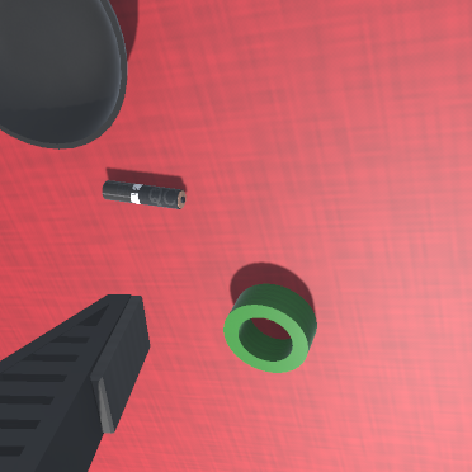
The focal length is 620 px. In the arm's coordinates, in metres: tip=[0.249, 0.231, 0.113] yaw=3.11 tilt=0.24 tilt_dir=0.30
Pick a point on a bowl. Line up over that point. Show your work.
Bowl: pixel (23, 31)
Going straight down, the gripper lands at: (437, 66)
Offset right in the image ≈ -0.196 m
Offset up in the image ≈ 0.004 m
Image right, in the arm's axes = (cos(yaw), sin(yaw)) = (cos(3.11), sin(3.11)) = (-1.000, 0.032)
Image up, in the arm's axes = (-sin(yaw), cos(yaw)) = (-0.032, -1.000)
Move = offset right × image right + offset up × image up = -0.196 × (-1.000, 0.032) + 0.004 × (-0.032, -1.000) = (0.196, -0.010) m
New position = tip + move = (0.249, 0.231) + (0.196, -0.010) = (0.445, 0.221) m
Distance to move = √(0.196² + (-0.010)²) = 0.196 m
Lined up before moving (within 0.02 m)? 0.196 ≥ 0.02, so no
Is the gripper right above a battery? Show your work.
Battery: pixel (144, 194)
Going straight down, the gripper lands at: (437, 66)
Offset right in the image ≈ -0.144 m
Offset up in the image ≈ -0.076 m
Image right, in the arm's axes = (cos(yaw), sin(yaw)) = (cos(3.11), sin(3.11)) = (-1.000, 0.032)
Image up, in the arm's axes = (-sin(yaw), cos(yaw)) = (-0.032, -1.000)
Move = offset right × image right + offset up × image up = -0.144 × (-1.000, 0.032) + (-0.076) × (-0.032, -1.000) = (0.146, 0.071) m
New position = tip + move = (0.249, 0.231) + (0.146, 0.071) = (0.395, 0.302) m
Distance to move = √(0.146² + 0.071²) = 0.162 m
Lined up (within 0.02 m)? 0.162 ≥ 0.02, so no
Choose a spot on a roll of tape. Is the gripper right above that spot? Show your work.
Roll of tape: pixel (262, 344)
Going straight down, the gripper lands at: (437, 66)
Offset right in the image ≈ -0.085 m
Offset up in the image ≈ -0.169 m
Image right, in the arm's axes = (cos(yaw), sin(yaw)) = (cos(3.11), sin(3.11)) = (-1.000, 0.032)
Image up, in the arm's axes = (-sin(yaw), cos(yaw)) = (-0.032, -1.000)
Move = offset right × image right + offset up × image up = -0.085 × (-1.000, 0.032) + (-0.169) × (-0.032, -1.000) = (0.090, 0.166) m
New position = tip + move = (0.249, 0.231) + (0.090, 0.166) = (0.339, 0.397) m
Distance to move = √(0.090² + 0.166²) = 0.189 m
Lined up (within 0.02 m)? 0.189 ≥ 0.02, so no
